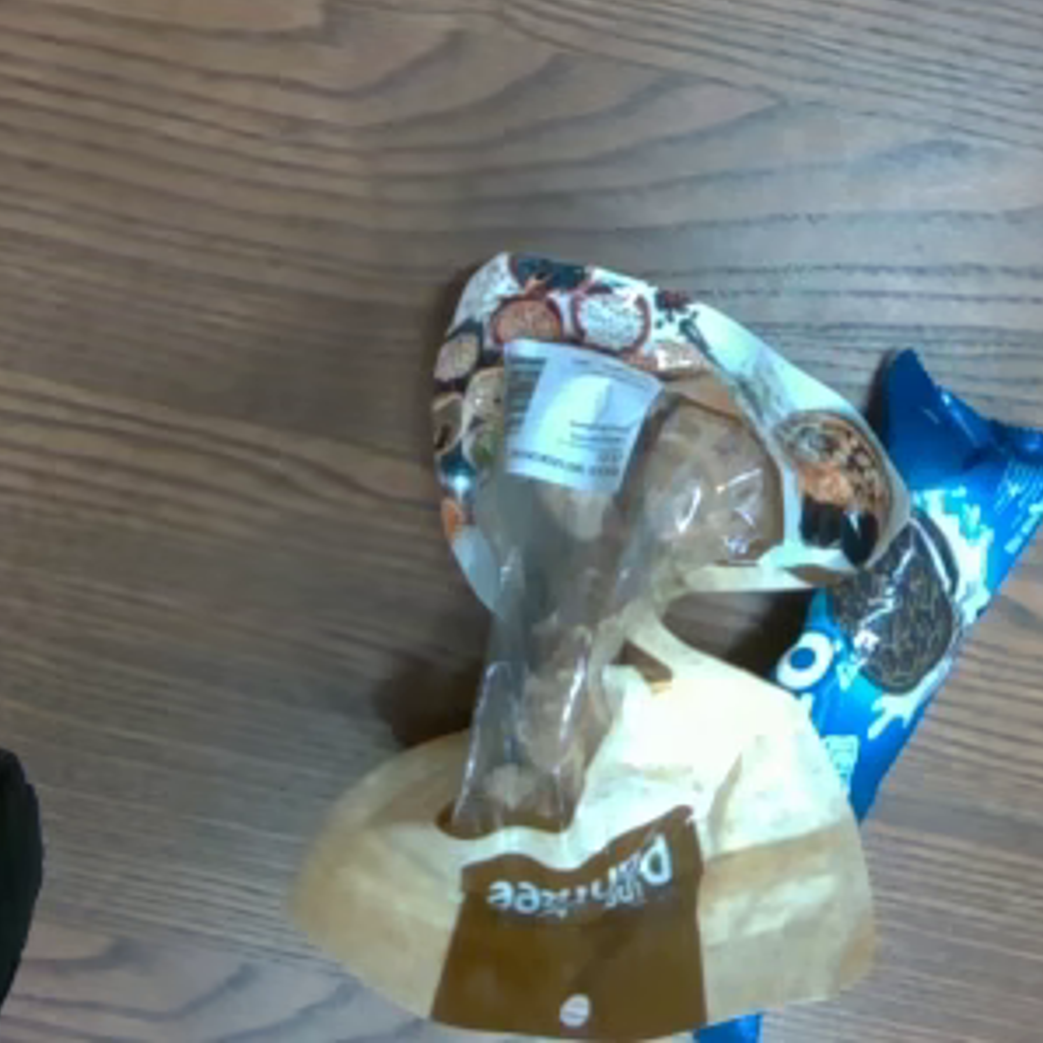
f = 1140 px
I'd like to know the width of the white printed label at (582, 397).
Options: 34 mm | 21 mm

34 mm

